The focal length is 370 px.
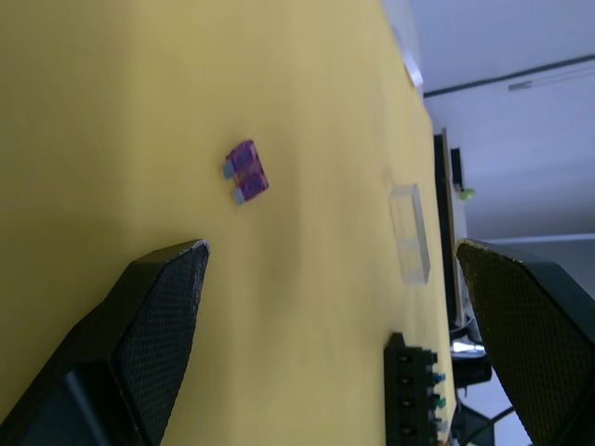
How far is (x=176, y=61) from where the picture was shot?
0.359 ft

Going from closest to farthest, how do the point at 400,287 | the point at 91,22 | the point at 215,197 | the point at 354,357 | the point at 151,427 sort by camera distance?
the point at 151,427
the point at 91,22
the point at 215,197
the point at 354,357
the point at 400,287

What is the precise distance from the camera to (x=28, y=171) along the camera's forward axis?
0.228 ft

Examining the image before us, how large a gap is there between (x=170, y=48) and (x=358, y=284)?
177 millimetres

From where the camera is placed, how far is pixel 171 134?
4.09 inches

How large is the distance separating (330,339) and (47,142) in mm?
152

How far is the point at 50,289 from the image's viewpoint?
0.228 feet

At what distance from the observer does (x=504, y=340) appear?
76 millimetres

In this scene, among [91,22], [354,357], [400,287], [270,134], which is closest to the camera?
[91,22]

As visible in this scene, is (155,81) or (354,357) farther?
(354,357)

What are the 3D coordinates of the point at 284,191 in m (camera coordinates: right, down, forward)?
(-0.006, -0.013, 0.159)

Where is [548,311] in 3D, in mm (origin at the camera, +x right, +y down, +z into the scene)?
(44, 16, 63)

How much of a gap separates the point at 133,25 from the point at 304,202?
0.102 m

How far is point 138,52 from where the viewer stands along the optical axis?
0.320ft

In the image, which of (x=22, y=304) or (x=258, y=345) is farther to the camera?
(x=258, y=345)

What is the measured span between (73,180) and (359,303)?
0.191 metres

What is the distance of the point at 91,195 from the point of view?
0.080m

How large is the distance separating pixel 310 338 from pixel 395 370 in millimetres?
136

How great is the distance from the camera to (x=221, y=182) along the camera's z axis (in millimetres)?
121

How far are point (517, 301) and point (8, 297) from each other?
0.314ft

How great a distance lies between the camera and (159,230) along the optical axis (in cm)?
9.5

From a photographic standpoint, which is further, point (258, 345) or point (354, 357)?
point (354, 357)

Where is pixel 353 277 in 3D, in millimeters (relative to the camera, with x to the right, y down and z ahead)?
(35, 35, 231)
